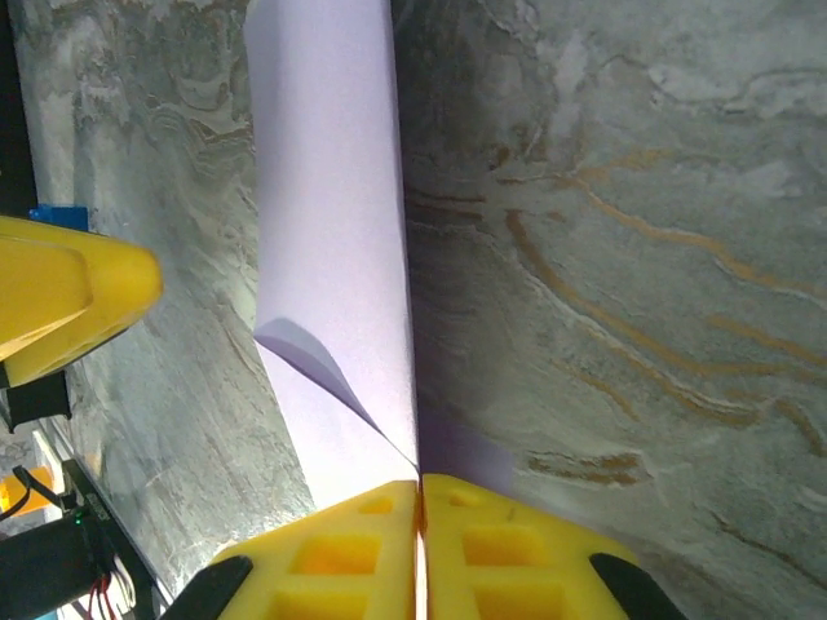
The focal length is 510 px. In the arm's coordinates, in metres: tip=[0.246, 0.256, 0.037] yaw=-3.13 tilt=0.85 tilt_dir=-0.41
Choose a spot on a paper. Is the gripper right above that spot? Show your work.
Paper: at (330, 194)
Where the gripper would land: (496, 463)
Offset right in the image ≈ -0.050 m
Offset up in the image ≈ 0.062 m
Image right, in the arm's axes = (cos(yaw), sin(yaw)) = (cos(-3.13), sin(-3.13)) = (-1.000, -0.012)
Image up, in the arm's axes = (-sin(yaw), cos(yaw)) = (0.012, -1.000)
Move = offset right · image right + offset up · image up = -0.050 · (-1.000, -0.012) + 0.062 · (0.012, -1.000) = (0.051, -0.061) m
New position = tip + move = (0.246, 0.256) + (0.051, -0.061) = (0.297, 0.195) m
Distance to move = √(0.051² + (-0.061)²) = 0.080 m
Lined up (within 0.02 m)? 0.080 ≥ 0.02, so no
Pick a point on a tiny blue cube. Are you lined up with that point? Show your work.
Tiny blue cube: at (58, 213)
Where the gripper would land: (496, 463)
Offset right in the image ≈ -0.312 m
Offset up in the image ≈ 0.072 m
Image right, in the arm's axes = (cos(yaw), sin(yaw)) = (cos(-3.13), sin(-3.13)) = (-1.000, -0.012)
Image up, in the arm's axes = (-sin(yaw), cos(yaw)) = (0.012, -1.000)
Move = offset right · image right + offset up · image up = -0.312 · (-1.000, -0.012) + 0.072 · (0.012, -1.000) = (0.313, -0.068) m
New position = tip + move = (0.246, 0.256) + (0.313, -0.068) = (0.559, 0.188) m
Distance to move = √(0.313² + (-0.068)²) = 0.320 m
Lined up (within 0.02 m)? 0.320 ≥ 0.02, so no
